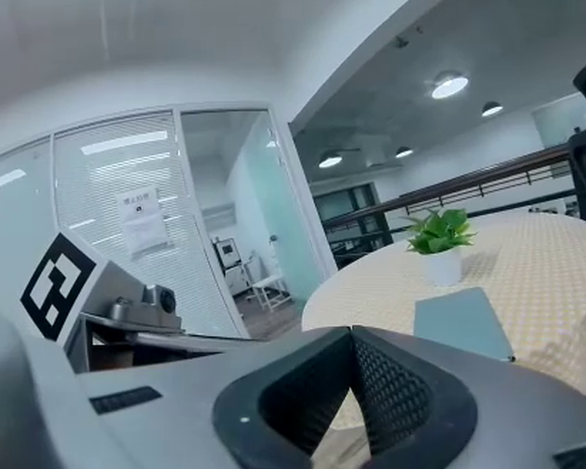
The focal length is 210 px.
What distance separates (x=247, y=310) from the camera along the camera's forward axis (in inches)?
145.53

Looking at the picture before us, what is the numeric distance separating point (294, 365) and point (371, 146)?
18.949ft

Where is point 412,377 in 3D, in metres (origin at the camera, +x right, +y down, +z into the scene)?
(0.040, 0.053, 0.062)

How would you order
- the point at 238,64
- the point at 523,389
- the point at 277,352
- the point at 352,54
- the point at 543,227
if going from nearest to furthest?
the point at 523,389, the point at 277,352, the point at 543,227, the point at 352,54, the point at 238,64

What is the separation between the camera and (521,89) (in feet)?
7.037

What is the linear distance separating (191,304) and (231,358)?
182.7 centimetres

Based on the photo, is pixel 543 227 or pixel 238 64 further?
pixel 238 64

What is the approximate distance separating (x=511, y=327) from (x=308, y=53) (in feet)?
7.855

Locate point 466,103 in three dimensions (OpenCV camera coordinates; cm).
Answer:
(372.2, -299.0, 325.3)

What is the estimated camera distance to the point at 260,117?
2245 millimetres

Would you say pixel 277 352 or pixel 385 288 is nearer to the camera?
pixel 277 352

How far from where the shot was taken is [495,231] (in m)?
0.565

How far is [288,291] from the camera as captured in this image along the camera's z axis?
307.4cm

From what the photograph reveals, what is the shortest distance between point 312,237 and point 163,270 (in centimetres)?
133.7

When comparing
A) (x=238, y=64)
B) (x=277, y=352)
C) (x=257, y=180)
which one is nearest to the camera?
(x=277, y=352)

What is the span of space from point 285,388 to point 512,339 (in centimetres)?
35.1

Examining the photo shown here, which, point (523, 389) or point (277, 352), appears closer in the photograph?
point (523, 389)

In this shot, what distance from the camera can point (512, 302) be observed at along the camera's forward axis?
0.823 ft

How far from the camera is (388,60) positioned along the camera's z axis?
2.498m

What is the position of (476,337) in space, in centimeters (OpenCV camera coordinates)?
(27.0, 16.7, 23.5)

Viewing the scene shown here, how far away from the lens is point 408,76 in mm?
2859

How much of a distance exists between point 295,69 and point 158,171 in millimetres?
1624

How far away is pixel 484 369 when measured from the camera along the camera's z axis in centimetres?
4.6
